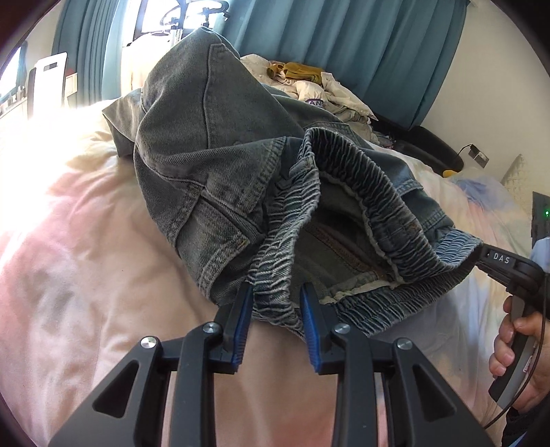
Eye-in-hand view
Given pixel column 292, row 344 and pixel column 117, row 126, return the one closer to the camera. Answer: The closer one is pixel column 292, row 344.
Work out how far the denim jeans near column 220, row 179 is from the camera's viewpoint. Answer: The depth is 0.123 m.
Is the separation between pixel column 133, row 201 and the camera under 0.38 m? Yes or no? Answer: yes
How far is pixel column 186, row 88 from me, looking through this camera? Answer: Roughly 0.114 m.
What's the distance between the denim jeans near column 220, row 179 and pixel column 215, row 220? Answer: Just about 0.025 m.
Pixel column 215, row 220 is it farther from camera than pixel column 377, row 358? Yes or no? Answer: yes
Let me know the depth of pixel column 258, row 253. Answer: That's 0.122 m.
